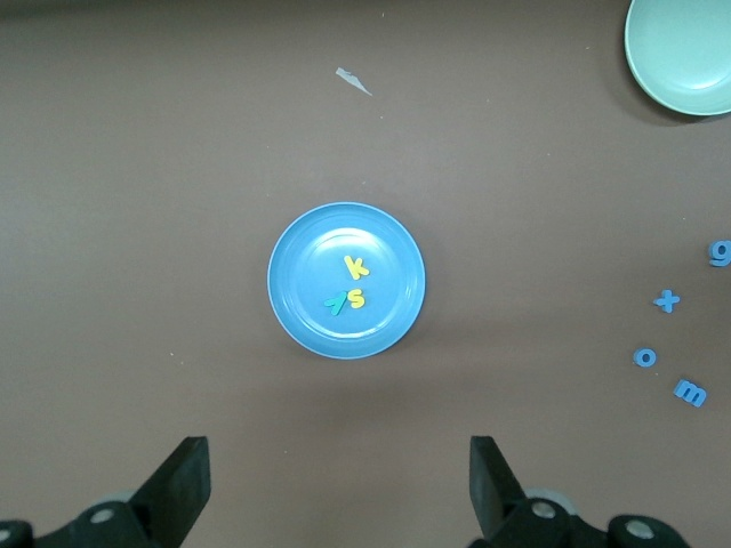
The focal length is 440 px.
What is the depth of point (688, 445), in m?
0.585
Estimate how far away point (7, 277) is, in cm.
58.8
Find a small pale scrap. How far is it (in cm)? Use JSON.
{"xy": [340, 71], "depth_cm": 56.0}
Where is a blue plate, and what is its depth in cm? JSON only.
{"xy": [346, 265], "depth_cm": 56.8}
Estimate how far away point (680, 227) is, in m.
0.565
